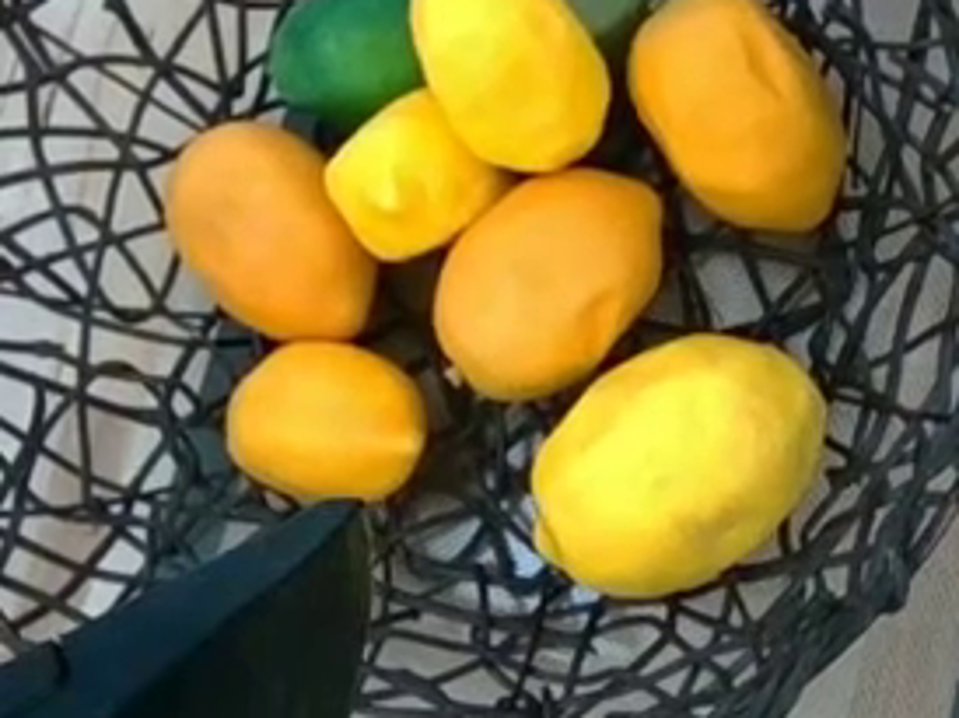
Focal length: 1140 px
How long would the orange fruit near (x=281, y=267) be if I held it up to a ruler? The estimate for the length of the orange fruit near (x=281, y=267) is 7.2 cm.
To grasp the yellow fruit near (x=680, y=460), what opening width is needed? The true width of the yellow fruit near (x=680, y=460) is 8.1 cm.
What's the minimum gripper opening that fits around the orange fruit near (x=281, y=267)? A gripper closing on the orange fruit near (x=281, y=267) needs an opening of about 4.9 cm.
Given the yellow fruit near (x=680, y=460) and the orange fruit near (x=281, y=267), return the one closer to the camera. Comparing the yellow fruit near (x=680, y=460) and the orange fruit near (x=281, y=267), the smaller distance from the camera belongs to the yellow fruit.
